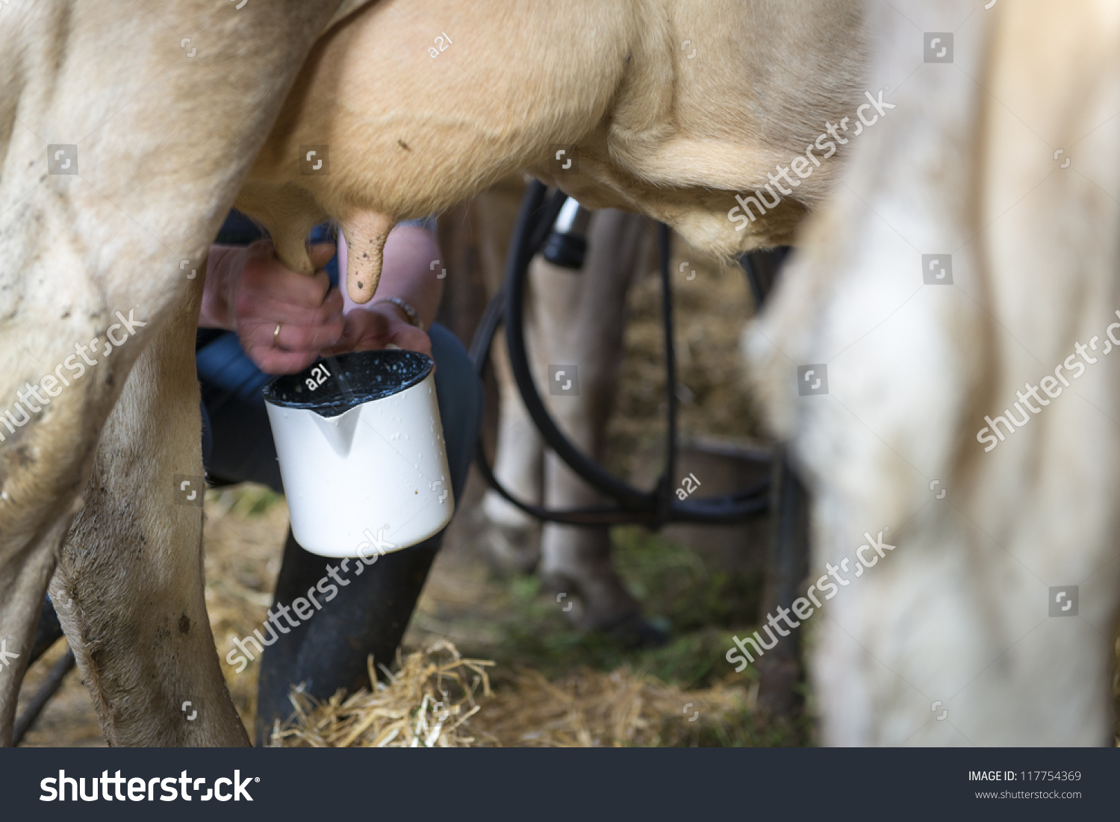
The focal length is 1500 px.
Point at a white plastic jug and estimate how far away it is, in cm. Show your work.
Location: (361, 452)
Edge pixels: (347, 354), (376, 551)
Size in pixels = √((376 − 347)² + (551 − 354)²) = 199 px
True size ≈ 15.0 cm
Distance from the camera = focal length × true size ÷ size in pixels = 1500 × 15.0 ÷ 199 = 113.1 cm
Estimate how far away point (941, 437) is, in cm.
87.3
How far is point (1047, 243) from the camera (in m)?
0.896
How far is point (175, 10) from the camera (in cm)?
92.7
